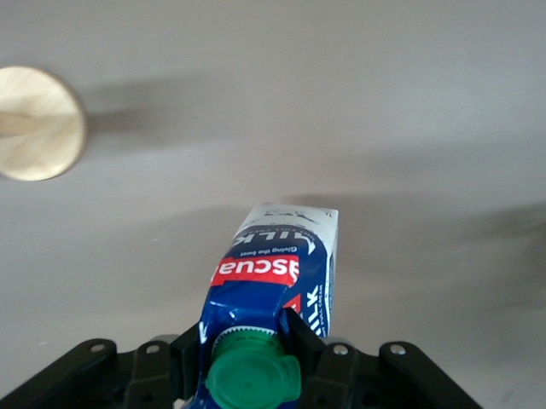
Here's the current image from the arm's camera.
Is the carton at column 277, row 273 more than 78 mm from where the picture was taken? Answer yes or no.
Yes.
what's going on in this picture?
a black gripper is around a blue and white milk carton with a green cap, above a plain grey surface with a round wooden object off to the left.
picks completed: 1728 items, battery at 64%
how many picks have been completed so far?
1728 items have been picked so far.
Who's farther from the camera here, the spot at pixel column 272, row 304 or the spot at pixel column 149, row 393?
spot at pixel column 272, row 304
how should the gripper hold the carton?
gently, without squeezing it too hard
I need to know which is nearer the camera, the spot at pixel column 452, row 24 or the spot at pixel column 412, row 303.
spot at pixel column 452, row 24
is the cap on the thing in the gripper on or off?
it's on
